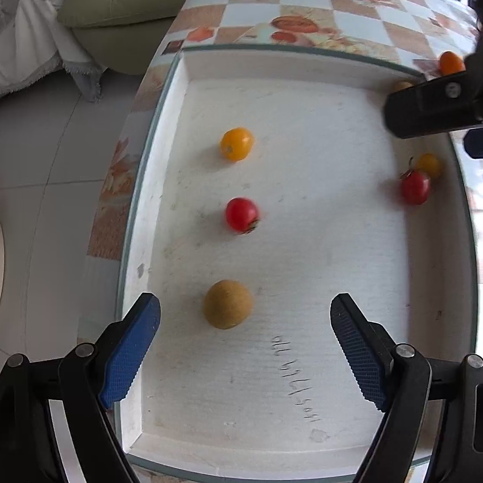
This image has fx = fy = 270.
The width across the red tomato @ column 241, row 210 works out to 1.9 centimeters.
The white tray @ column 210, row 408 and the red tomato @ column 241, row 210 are 12.2 centimeters apart.
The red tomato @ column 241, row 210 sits 14.8 centimeters from the camera.
